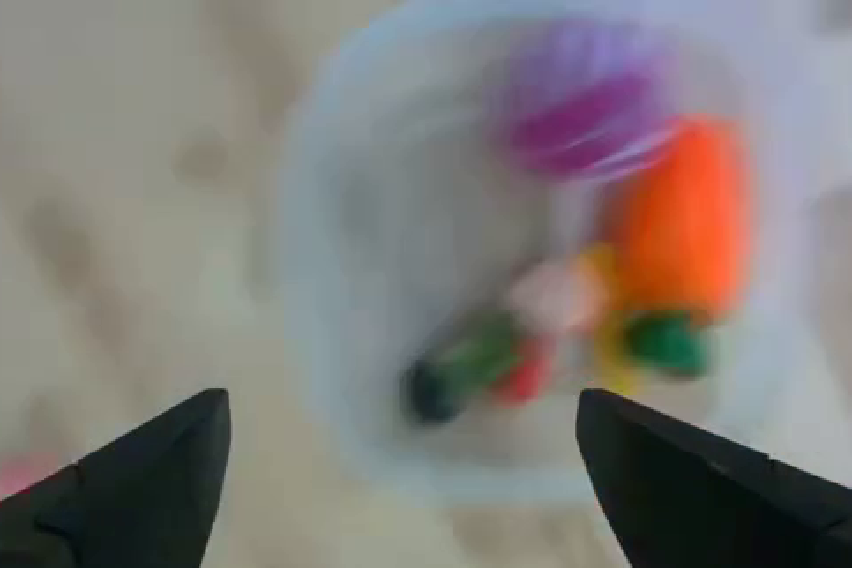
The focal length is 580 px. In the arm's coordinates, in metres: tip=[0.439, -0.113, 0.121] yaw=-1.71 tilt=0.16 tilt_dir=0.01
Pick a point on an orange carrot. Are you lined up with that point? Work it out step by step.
Orange carrot: at (681, 209)
Going straight down, the gripper lands at: (401, 303)
Gap right in the picture ≈ 0.097 m
Gap up in the picture ≈ 0.039 m
Picture right, in the arm's axes = (cos(yaw), sin(yaw)) = (cos(-1.71), sin(-1.71)) = (-0.139, -0.990)
Picture up, in the arm's axes = (-sin(yaw), cos(yaw)) = (0.990, -0.139)
Move = gap right · picture right + gap up · picture up = 0.097 · (-0.139, -0.990) + 0.039 · (0.990, -0.139) = (0.025, -0.101) m
Target = tip + move = (0.439, -0.113) + (0.025, -0.101) = (0.464, -0.214) m
Length of the move = √(0.025² + (-0.101)²) = 0.104 m
Lined up (within 0.02 m)? 0.104 ≥ 0.02, so no
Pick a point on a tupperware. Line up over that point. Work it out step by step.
Tupperware: at (537, 242)
Going straight down, the gripper lands at: (401, 303)
Gap right in the picture ≈ 0.053 m
Gap up in the picture ≈ 0.025 m
Picture right, in the arm's axes = (cos(yaw), sin(yaw)) = (cos(-1.71), sin(-1.71)) = (-0.139, -0.990)
Picture up, in the arm's axes = (-sin(yaw), cos(yaw)) = (0.990, -0.139)
Move = gap right · picture right + gap up · picture up = 0.053 · (-0.139, -0.990) + 0.025 · (0.990, -0.139) = (0.017, -0.056) m
Target = tip + move = (0.439, -0.113) + (0.017, -0.056) = (0.456, -0.169) m
Length of the move = √(0.017² + (-0.056)²) = 0.059 m
Lined up before moving (within 0.02 m)? 0.059 ≥ 0.02, so no
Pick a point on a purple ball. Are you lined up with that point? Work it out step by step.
Purple ball: at (591, 89)
Going straight down, the gripper lands at: (401, 303)
Gap right in the picture ≈ 0.067 m
Gap up in the picture ≈ 0.080 m
Picture right, in the arm's axes = (cos(yaw), sin(yaw)) = (cos(-1.71), sin(-1.71)) = (-0.139, -0.990)
Picture up, in the arm's axes = (-sin(yaw), cos(yaw)) = (0.990, -0.139)
Move = gap right · picture right + gap up · picture up = 0.067 · (-0.139, -0.990) + 0.080 · (0.990, -0.139) = (0.070, -0.077) m
Target = tip + move = (0.439, -0.113) + (0.070, -0.077) = (0.509, -0.190) m
Length of the move = √(0.070² + (-0.077)²) = 0.104 m
Lined up (within 0.02 m)? 0.104 ≥ 0.02, so no
